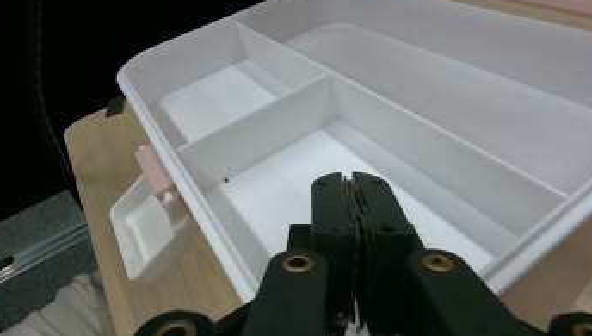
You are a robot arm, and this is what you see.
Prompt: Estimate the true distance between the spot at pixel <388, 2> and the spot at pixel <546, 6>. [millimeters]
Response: About 142 millimeters.

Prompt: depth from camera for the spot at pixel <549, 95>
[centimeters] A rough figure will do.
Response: Roughly 16 centimeters.

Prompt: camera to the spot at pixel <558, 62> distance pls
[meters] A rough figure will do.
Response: Around 0.15 meters.

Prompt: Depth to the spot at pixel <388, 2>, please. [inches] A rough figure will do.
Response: Its depth is about 9 inches.

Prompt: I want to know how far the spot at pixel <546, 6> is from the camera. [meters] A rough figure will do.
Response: It's about 0.27 meters away.

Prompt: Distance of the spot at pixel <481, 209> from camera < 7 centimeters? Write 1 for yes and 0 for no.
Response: 0

